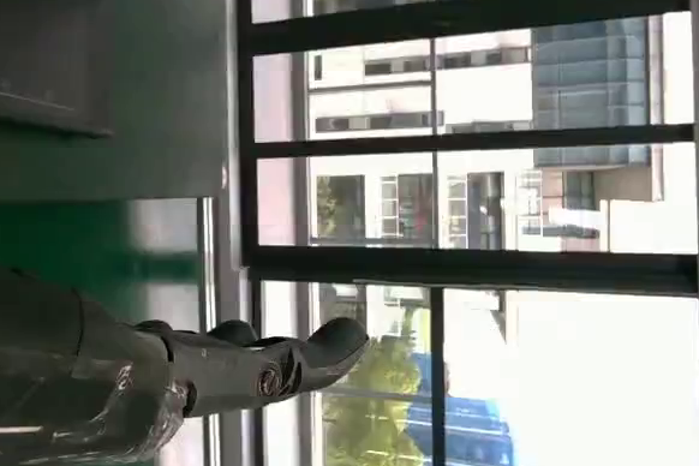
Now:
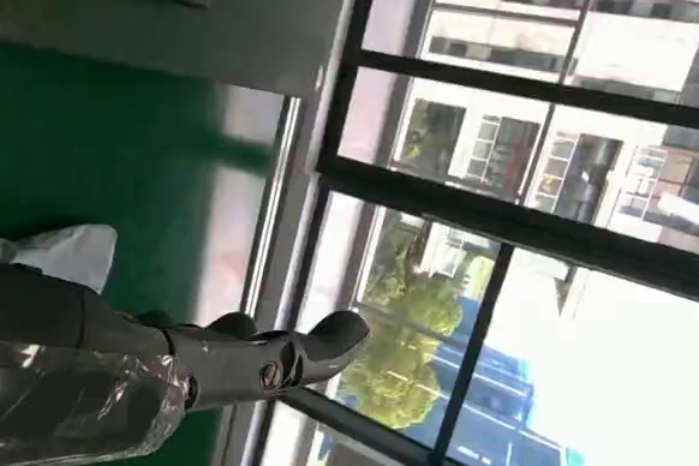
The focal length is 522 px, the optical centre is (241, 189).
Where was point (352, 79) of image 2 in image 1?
[254, 171]
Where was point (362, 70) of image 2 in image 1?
[260, 161]
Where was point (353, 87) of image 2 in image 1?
[257, 178]
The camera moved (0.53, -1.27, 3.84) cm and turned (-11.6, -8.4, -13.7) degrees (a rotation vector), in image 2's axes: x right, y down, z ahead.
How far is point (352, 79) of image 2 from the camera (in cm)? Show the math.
In image 1: (254, 171)
Lens distortion: small
With the camera's turn undone = (254, 171) rotated by (11.6, 8.4, 13.7) degrees = (349, 76)
Parallax in x = 349 - 352 = -3 px, too small to triangulate
Depth by eye: about 269.6 cm
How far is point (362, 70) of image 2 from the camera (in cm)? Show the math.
In image 1: (260, 161)
Lens distortion: small
With the camera's turn undone = (260, 161) rotated by (11.6, 8.4, 13.7) degrees = (358, 67)
Parallax in x = 358 - 362 = -4 px, too small to triangulate
Depth by eye: about 268.8 cm
